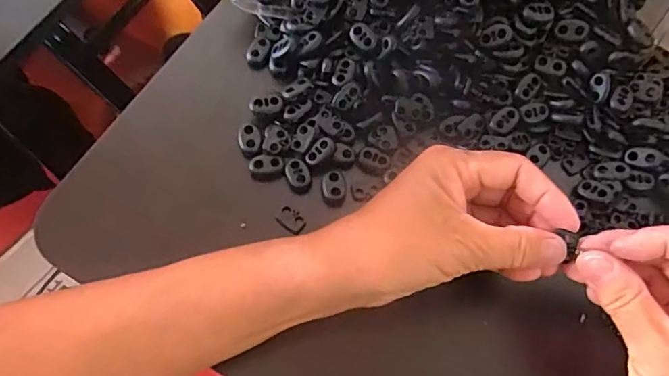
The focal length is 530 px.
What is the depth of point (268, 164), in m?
0.333
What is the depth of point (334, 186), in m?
0.329
